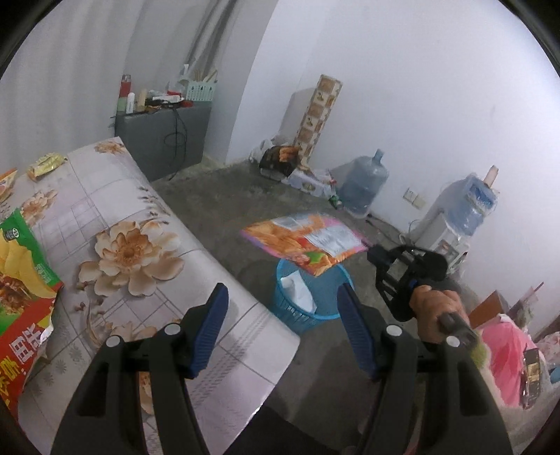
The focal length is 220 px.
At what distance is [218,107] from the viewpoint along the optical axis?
115.2 cm

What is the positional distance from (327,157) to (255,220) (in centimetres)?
86.6

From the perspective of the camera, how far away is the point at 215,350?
0.536 feet

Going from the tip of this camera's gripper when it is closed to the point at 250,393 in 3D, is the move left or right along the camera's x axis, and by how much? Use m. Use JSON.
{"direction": "left", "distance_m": 0.024}

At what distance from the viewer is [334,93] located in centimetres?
116.8

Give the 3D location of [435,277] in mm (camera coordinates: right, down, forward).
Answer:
(265, 69, 290)

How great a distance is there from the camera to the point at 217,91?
1097 millimetres

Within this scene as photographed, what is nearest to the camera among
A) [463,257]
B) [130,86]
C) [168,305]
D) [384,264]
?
[168,305]

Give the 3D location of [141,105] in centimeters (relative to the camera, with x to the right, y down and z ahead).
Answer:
(-68.0, -64.5, 75.9)

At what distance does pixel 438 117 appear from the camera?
1.025m

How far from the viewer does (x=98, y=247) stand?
0.185m

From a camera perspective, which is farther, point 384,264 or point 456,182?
point 456,182

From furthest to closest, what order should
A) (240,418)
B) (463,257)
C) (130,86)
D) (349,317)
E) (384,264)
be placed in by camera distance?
(463,257) → (130,86) → (384,264) → (240,418) → (349,317)

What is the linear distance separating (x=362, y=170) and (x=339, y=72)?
2.574 feet

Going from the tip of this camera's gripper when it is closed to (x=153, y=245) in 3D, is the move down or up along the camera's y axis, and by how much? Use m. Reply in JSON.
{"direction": "up", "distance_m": 0.024}

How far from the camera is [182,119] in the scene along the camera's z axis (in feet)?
3.098

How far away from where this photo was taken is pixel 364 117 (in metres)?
1.288

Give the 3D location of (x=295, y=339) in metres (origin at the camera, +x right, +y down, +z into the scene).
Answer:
(0.017, 0.108, 0.207)

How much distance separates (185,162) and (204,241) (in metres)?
0.616

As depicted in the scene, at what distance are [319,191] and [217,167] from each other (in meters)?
0.706

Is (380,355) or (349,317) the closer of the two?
(380,355)

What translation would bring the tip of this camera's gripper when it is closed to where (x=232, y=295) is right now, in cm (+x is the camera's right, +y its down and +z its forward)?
(-4.8, 2.7, 8.5)

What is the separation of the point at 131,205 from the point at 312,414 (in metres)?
0.716

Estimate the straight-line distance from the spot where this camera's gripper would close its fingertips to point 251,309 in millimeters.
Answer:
96

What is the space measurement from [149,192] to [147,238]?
0.367 feet

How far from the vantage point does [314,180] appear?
1.418 meters

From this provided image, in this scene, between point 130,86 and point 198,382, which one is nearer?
point 198,382
